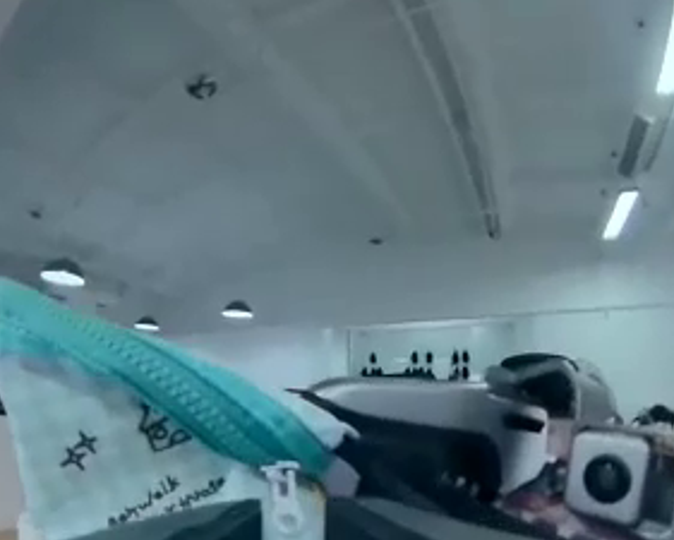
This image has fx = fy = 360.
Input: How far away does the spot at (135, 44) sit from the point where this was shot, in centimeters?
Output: I'd estimate 232.2 cm.
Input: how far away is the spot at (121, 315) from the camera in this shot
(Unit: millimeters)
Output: Roughly 5944 mm.
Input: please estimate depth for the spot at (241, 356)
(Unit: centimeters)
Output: 605.5 cm, roughly.
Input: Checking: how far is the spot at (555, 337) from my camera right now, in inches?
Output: 187.1 in, roughly.
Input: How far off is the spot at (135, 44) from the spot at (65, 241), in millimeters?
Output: Roughly 3659 mm in a straight line.
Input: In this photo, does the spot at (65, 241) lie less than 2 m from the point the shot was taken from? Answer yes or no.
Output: No
